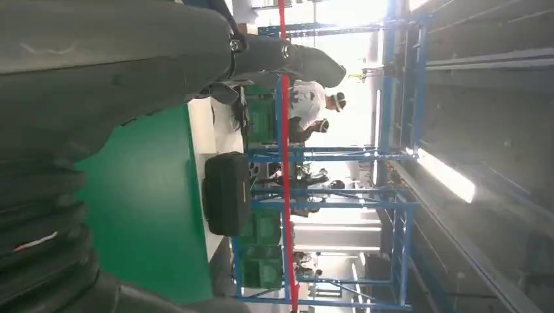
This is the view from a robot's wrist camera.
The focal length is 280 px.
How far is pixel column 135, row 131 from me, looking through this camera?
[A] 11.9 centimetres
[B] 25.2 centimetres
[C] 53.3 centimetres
[C] 53.3 centimetres
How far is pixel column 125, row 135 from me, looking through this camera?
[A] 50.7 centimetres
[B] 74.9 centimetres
[A] 50.7 centimetres
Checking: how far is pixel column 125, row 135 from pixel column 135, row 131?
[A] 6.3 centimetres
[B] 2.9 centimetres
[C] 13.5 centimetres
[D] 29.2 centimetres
[B] 2.9 centimetres
